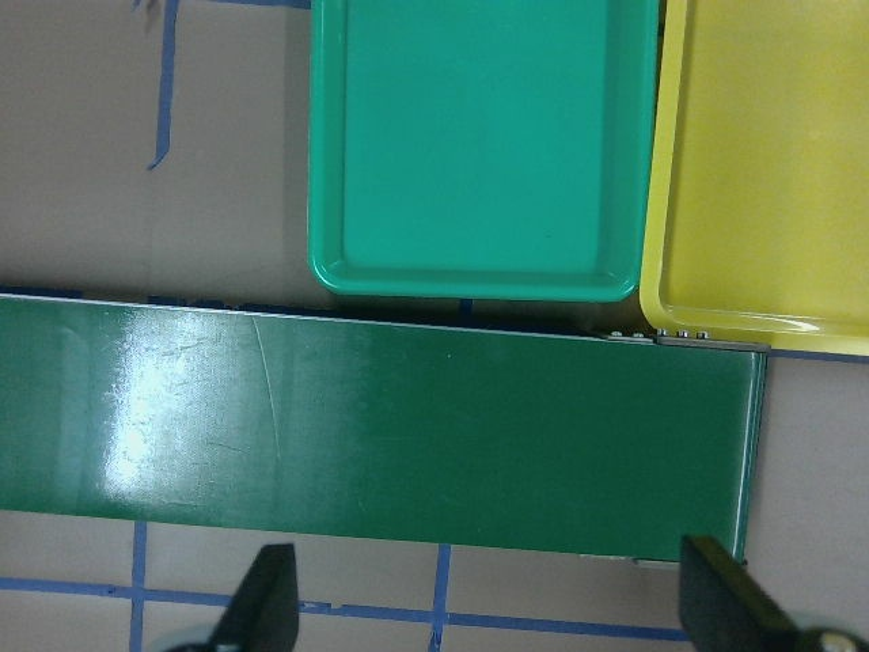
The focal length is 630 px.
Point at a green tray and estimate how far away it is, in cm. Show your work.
Position in the image: (481, 128)
Opposite edges: (310, 144), (649, 151)
Span in the image = √((649 − 310)² + (151 − 144)²) = 339 px
Actual span ≈ 24.9 cm
Distance from the camera = focal length × actual span ÷ span in the image = 630 × 24.9 ÷ 339 = 46.3 cm
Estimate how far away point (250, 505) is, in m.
0.44
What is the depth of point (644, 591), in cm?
51.2
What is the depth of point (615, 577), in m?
0.51
